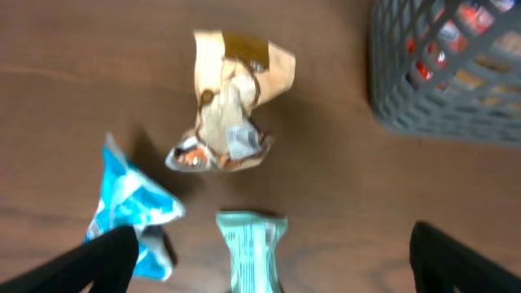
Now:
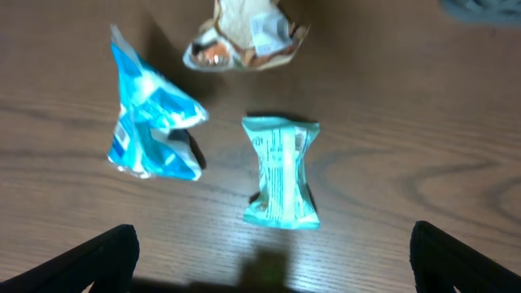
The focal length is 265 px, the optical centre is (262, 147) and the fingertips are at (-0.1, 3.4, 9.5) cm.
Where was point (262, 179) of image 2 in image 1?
[234, 276]
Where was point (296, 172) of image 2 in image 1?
[267, 268]
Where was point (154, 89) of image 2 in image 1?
[136, 186]
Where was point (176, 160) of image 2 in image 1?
[148, 257]
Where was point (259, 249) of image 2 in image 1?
out of view
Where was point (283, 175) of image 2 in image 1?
[254, 271]
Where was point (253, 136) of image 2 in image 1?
[226, 231]
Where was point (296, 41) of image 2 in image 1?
[265, 147]
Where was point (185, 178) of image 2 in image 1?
[155, 277]
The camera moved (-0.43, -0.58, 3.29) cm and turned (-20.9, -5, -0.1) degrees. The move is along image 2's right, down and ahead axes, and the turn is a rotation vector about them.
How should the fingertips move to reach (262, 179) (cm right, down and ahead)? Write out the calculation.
In image 1: (234, 276)
Lens distortion: small
With the camera's turn undone = (234, 276) rotated by (20.9, 5, 0.1) degrees = (259, 170)
Disparity in y = 170 − 179 = -9 px, too small to triangulate
Depth by eye ≈ 28.9 cm
Right of the camera = (x − centre x) × depth ÷ focal length = (262 − 262) × 28.9 ÷ 265 = 0.0 cm
Down from the camera = (y − centre y) × depth ÷ focal length = (179 − 147) × 28.9 ÷ 265 = 3.5 cm
From the fingertips = (right, down, depth) − fingertips = (0.0, 3.5, 28.9) − (-0.1, 3.4, 9.5) = (0.1, 0.1, 19.4) cm
Between the fingers? no
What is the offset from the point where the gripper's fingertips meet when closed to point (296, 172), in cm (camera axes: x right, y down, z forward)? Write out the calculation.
In image 1: (267, 268)
Lens distortion: small
With the camera's turn undone = (267, 268) rotated by (20.9, 5, 0.1) degrees = (289, 164)
Disparity in y = 164 − 172 = -8 px, too small to triangulate
Depth by eye ≈ 27.9 cm
Right of the camera = (x − centre x) × depth ÷ focal length = (296 − 262) × 27.9 ÷ 265 = 3.6 cm
Down from the camera = (y − centre y) × depth ÷ focal length = (172 − 147) × 27.9 ÷ 265 = 2.6 cm
From the fingertips = (right, down, depth) − fingertips = (3.6, 2.6, 27.9) − (-0.1, 3.4, 9.5) = (3.7, -0.8, 18.4) cm
Between the fingers? no
